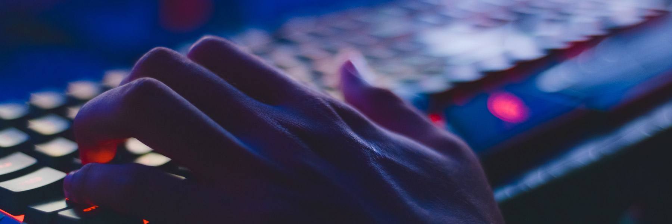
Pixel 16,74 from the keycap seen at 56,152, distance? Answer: 5.3 cm.
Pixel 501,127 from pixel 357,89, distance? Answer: 6.0 cm.
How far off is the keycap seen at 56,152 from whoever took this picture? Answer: 17.6 cm.
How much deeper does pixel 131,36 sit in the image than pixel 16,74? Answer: 3.6 cm.
